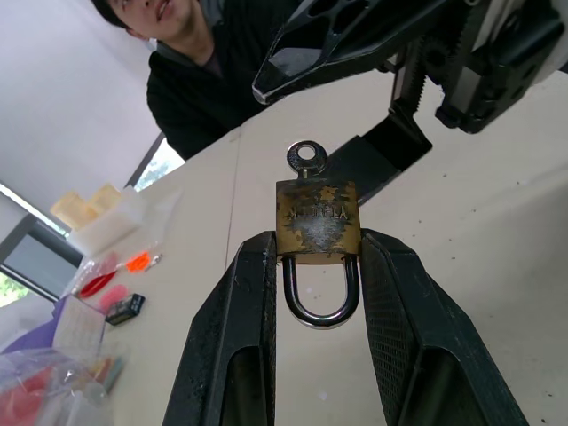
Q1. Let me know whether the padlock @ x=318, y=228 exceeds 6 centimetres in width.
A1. nope

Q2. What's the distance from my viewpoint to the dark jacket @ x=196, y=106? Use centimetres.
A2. 84.5 centimetres

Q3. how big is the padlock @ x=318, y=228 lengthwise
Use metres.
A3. 0.058 metres

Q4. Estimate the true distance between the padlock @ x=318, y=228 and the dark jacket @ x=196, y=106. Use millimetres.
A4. 823 millimetres

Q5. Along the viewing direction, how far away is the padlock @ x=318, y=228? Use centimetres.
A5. 9.8 centimetres

